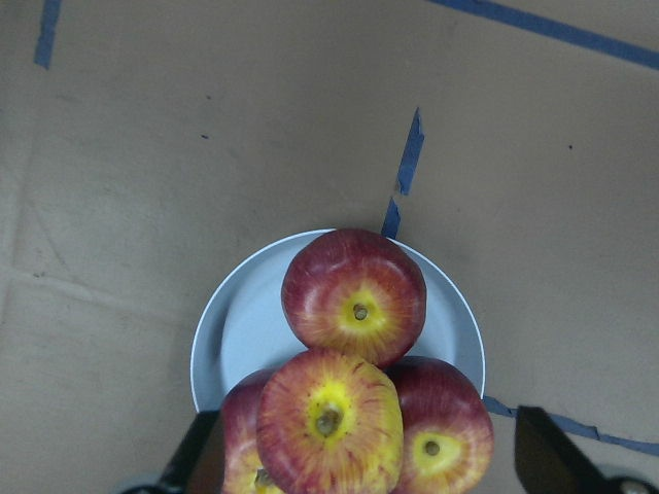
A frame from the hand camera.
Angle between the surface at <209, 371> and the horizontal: 52°
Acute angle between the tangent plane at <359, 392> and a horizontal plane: 31°
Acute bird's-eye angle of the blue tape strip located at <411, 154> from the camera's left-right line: 77°
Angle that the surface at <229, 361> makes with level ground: 1°
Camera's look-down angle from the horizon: 82°
